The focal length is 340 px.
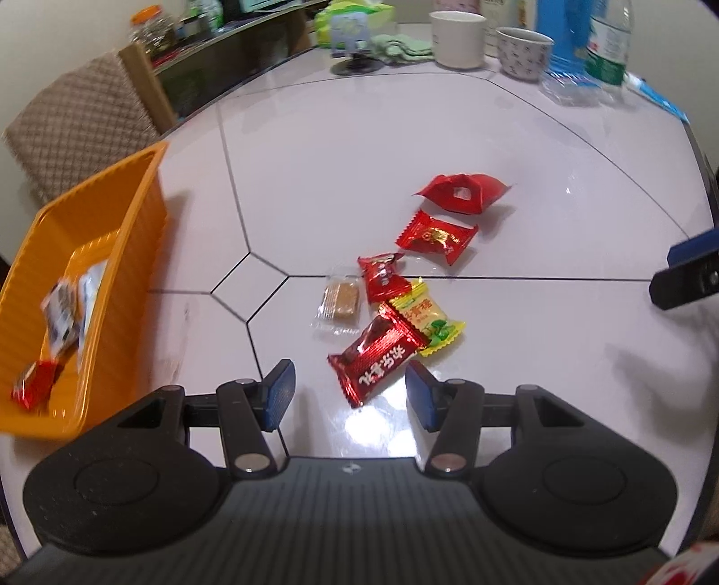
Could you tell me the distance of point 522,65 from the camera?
13.78 inches

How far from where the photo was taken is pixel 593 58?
29.2 cm

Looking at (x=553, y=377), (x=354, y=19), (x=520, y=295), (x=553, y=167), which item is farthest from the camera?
(x=354, y=19)

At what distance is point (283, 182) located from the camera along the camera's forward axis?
0.976 ft

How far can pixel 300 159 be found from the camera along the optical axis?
316mm

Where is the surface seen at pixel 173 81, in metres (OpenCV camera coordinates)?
(-0.691, -0.790, 0.992)

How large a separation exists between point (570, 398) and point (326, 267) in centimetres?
18.1

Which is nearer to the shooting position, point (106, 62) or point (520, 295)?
point (520, 295)

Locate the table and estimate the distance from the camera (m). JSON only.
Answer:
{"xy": [405, 135], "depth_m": 0.314}

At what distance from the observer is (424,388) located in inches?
4.43

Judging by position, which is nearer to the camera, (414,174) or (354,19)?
(414,174)

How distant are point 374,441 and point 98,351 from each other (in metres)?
0.164

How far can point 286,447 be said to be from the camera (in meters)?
0.168

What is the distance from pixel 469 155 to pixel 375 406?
0.775 ft

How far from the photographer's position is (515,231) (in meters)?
0.226

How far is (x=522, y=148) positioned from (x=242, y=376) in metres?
0.317

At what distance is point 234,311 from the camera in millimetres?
224

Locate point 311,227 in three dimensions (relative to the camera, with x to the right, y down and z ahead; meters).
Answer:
(-0.031, -0.045, 0.258)
